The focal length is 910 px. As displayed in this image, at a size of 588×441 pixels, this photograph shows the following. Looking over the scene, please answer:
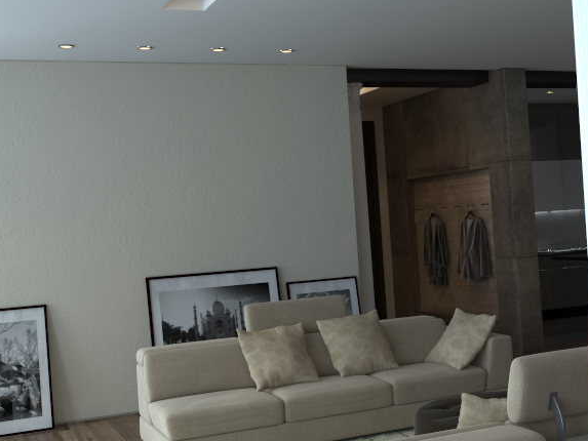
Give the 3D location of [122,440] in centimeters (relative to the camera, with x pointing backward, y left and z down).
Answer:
(-689, 125, 162)

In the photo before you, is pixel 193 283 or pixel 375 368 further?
pixel 193 283

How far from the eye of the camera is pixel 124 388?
7875 mm

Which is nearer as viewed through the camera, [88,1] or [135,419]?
[88,1]

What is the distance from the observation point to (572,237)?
43.2 feet

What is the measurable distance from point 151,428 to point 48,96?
302 cm

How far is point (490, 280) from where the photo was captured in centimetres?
994

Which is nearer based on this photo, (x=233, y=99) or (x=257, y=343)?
(x=257, y=343)

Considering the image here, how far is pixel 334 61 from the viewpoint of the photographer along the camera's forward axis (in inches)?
330

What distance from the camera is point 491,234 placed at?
388 inches

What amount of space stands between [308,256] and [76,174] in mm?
2185

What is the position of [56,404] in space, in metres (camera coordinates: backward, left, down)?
(-7.68, 1.93, 1.50)

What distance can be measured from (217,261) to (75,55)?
211 cm

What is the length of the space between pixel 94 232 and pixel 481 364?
3.40 metres

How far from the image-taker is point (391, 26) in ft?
22.9

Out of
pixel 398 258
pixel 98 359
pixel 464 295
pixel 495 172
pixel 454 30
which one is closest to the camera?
pixel 454 30

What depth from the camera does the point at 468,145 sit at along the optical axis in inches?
394

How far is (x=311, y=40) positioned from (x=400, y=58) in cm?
136

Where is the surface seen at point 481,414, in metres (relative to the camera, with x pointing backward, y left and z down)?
(-3.58, -0.75, 0.77)

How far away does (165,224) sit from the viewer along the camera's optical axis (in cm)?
803

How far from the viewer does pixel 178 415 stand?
5.79 metres

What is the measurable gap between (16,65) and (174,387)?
3.11 m

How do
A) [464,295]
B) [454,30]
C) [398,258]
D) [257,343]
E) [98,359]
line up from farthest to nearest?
[398,258]
[464,295]
[98,359]
[454,30]
[257,343]
